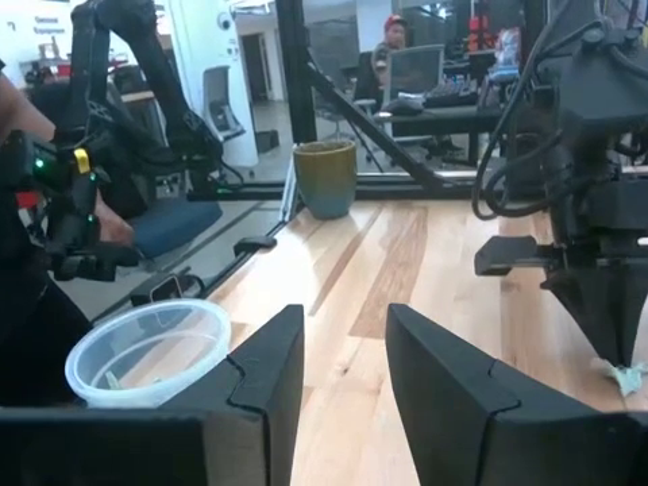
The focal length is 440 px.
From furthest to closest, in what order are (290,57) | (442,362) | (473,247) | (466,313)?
1. (290,57)
2. (473,247)
3. (466,313)
4. (442,362)

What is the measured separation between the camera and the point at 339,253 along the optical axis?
0.59 meters

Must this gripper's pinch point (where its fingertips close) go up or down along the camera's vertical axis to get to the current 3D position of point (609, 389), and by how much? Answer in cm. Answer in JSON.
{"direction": "down", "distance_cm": 8.7}

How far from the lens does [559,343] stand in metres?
0.38

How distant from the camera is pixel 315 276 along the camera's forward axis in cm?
53.9

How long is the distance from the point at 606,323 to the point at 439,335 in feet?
0.96

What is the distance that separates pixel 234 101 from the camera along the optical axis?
4.31 metres

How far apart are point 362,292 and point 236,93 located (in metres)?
4.21

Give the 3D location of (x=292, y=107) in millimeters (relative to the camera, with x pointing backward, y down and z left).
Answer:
(-761, -235, 56)

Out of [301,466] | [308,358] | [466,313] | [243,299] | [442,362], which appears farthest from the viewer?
[243,299]

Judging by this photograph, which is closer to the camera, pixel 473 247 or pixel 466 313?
pixel 466 313

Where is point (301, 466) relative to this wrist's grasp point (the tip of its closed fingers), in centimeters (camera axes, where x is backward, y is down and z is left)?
(-17.7, 12.8, 2.0)

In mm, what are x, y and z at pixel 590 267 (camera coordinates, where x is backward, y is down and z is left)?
(-312, 17, -185)

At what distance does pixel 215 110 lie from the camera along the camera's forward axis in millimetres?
4199

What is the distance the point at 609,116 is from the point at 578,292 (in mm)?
124

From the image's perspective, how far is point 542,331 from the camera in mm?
394

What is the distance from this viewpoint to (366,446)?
297 mm

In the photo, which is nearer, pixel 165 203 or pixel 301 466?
pixel 301 466

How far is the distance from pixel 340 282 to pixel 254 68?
448.9cm

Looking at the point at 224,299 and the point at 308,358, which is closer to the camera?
the point at 308,358

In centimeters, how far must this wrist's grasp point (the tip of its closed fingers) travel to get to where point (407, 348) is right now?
2.5

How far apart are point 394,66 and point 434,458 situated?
304.3cm

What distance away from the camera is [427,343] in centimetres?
8.1

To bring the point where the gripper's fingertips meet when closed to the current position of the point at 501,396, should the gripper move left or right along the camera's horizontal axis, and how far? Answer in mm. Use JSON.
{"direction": "right", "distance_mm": 19}

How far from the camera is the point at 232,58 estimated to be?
4203 millimetres

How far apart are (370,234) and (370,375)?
0.30 meters

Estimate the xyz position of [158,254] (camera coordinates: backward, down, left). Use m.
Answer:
(-1.684, 0.045, 0.647)
